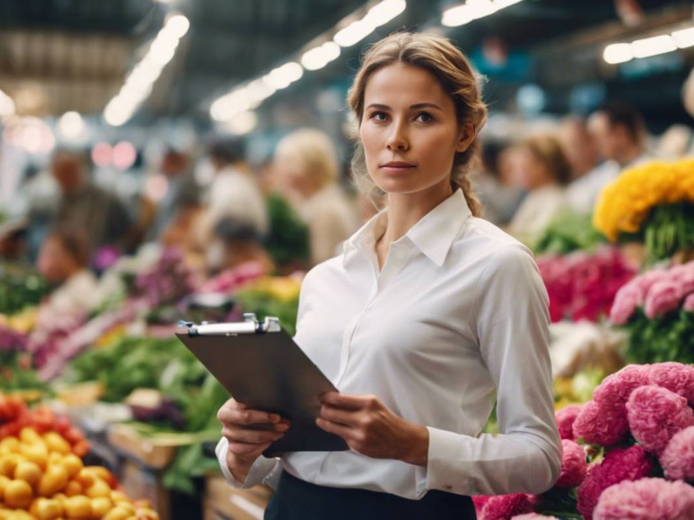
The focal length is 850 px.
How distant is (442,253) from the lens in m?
1.64

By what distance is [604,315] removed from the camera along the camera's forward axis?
130 inches

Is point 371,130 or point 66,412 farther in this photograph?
point 66,412

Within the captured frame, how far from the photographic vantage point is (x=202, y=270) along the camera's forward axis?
633 cm

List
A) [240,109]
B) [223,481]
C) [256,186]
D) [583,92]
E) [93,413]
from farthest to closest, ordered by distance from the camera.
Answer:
[240,109] → [583,92] → [256,186] → [93,413] → [223,481]

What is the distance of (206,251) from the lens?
6778 millimetres

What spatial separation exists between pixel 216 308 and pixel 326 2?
1331 cm

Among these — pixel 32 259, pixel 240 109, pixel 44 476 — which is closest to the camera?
pixel 44 476

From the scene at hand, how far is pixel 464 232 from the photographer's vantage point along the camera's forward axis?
169 centimetres

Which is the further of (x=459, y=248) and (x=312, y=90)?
(x=312, y=90)

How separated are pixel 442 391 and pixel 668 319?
4.35 ft

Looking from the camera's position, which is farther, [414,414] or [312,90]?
[312,90]

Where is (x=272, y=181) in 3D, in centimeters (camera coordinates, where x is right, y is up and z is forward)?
(-84, 89, 958)

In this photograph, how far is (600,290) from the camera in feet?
11.4

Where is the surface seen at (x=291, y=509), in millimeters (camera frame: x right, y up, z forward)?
(-114, -516, 1761)

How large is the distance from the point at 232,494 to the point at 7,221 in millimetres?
5922

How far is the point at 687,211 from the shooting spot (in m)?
2.91

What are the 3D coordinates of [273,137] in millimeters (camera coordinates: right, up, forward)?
(-1844, 3069, 21348)

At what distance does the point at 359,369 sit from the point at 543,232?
2677mm

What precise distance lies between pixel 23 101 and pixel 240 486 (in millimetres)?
12069

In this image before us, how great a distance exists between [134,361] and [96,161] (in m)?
18.1

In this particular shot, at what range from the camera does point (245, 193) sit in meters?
6.22

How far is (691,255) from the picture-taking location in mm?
2867
